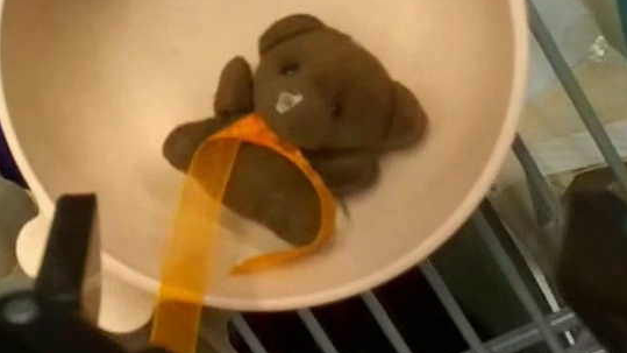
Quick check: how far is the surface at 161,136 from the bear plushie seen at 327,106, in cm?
4.9
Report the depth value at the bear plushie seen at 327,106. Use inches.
8.1
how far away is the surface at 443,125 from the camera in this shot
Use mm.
204
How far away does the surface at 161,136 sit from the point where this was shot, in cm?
22.5
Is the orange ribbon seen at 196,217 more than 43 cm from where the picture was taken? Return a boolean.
false
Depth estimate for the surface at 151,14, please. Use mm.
217
